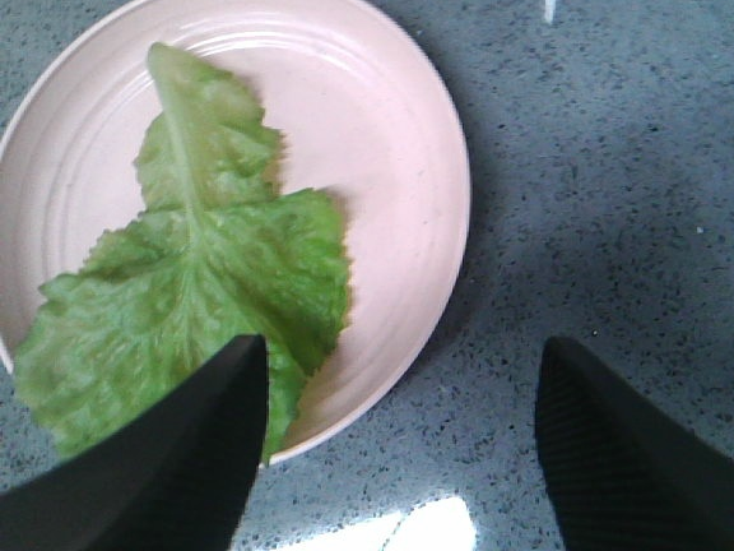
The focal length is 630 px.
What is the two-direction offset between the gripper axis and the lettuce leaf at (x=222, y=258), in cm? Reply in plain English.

The sideways and vertical offset from the gripper's axis to the lettuce leaf at (x=222, y=258) is 7.0 cm left and 2.9 cm down.

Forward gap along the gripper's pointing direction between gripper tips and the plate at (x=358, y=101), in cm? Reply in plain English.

Measured along the approach axis, the fingertips are short of the plate at (x=358, y=101) by 16.6 cm.

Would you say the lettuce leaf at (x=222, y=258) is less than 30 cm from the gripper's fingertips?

yes

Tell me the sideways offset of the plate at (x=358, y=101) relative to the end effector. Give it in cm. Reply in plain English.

In the left-right direction, the plate at (x=358, y=101) is displaced from the claw by 1.9 cm left.

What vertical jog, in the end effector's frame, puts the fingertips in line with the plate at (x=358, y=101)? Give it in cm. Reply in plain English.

For the arm to point straight at the plate at (x=358, y=101), its up/down shift in gripper coordinates is 2.4 cm up.

